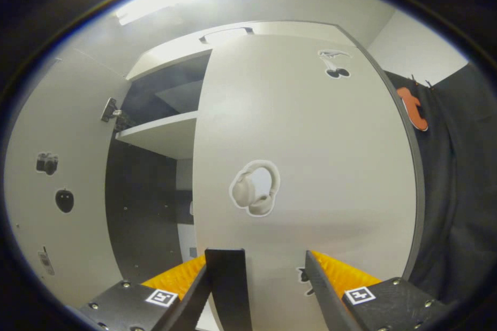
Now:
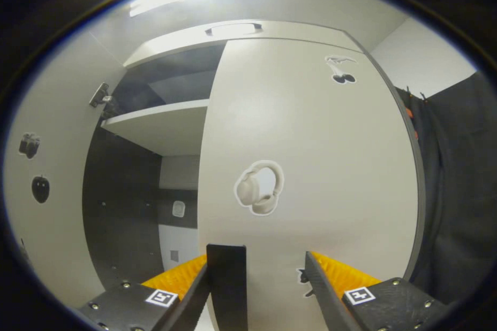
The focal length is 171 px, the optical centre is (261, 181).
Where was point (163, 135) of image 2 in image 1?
[175, 142]
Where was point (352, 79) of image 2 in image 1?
[346, 73]
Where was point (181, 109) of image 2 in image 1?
[188, 118]
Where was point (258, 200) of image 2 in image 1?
[254, 201]
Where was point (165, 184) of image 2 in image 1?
[181, 185]
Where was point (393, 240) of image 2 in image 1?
[391, 233]
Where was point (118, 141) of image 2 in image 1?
[134, 151]
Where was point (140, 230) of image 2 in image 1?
[160, 230]
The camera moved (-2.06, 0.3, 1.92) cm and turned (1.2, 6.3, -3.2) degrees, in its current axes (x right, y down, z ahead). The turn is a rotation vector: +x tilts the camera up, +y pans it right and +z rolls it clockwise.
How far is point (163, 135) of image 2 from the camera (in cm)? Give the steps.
In image 1: (175, 142)
Lens distortion: too large to triangulate
Depth ≈ 30.8 cm
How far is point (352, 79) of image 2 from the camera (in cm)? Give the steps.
In image 1: (346, 73)
Lens distortion: too large to triangulate
Depth ≈ 17.3 cm
